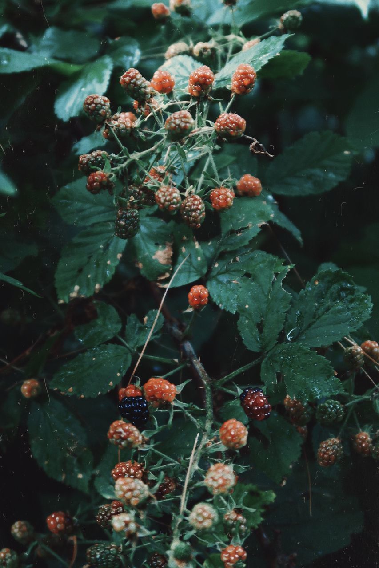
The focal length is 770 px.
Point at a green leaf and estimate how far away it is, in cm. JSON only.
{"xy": [264, 304], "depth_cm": 37.1}
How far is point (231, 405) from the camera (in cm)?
36.5
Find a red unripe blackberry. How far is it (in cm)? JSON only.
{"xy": [125, 434], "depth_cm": 32.2}
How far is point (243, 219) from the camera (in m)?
0.394
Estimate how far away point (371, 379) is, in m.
0.380
